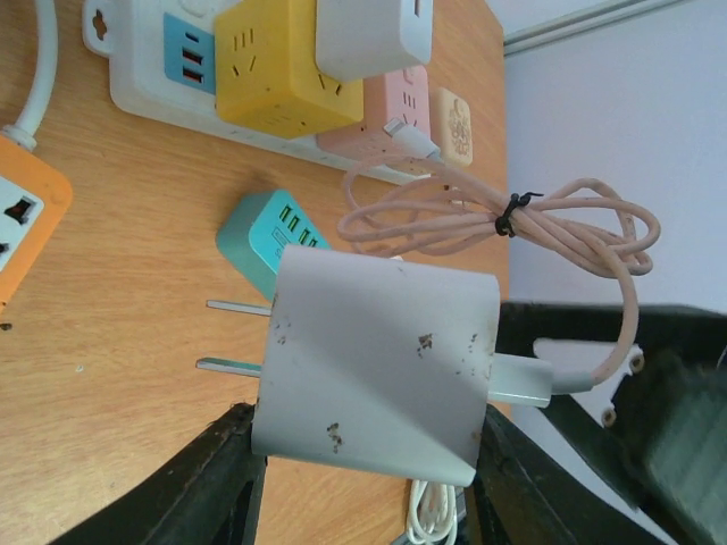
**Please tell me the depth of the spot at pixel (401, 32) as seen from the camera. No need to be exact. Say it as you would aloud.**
eight inches

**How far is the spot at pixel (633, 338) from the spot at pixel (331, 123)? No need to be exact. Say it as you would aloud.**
seven inches

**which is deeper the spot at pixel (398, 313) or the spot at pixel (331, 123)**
the spot at pixel (331, 123)

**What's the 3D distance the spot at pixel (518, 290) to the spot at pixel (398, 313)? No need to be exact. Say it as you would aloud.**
twenty-nine inches

